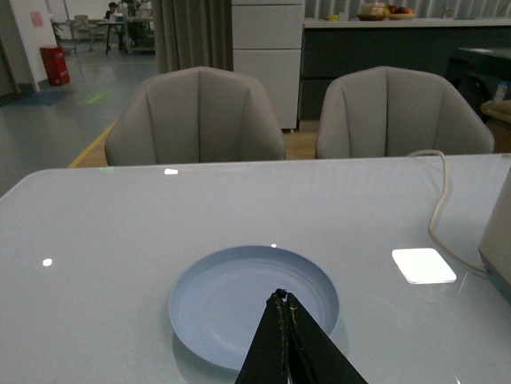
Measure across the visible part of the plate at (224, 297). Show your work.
Real size ≈ 19.8 cm
Opposite edges: (174, 331), (323, 273)
Apparent size = √((323 - 174)² + (331 - 273)²) = 160 px
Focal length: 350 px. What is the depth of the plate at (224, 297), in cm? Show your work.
Distance = focal length × real size / apparent size = 350 × 19.8 / 160 = 43.3 cm
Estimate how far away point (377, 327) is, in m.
0.408
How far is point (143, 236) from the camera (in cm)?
57.6
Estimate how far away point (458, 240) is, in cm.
55.0
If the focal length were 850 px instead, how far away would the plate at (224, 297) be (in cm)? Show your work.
Distance = focal length × real size / apparent size = 850 × 19.8 / 160 = 105.2 cm
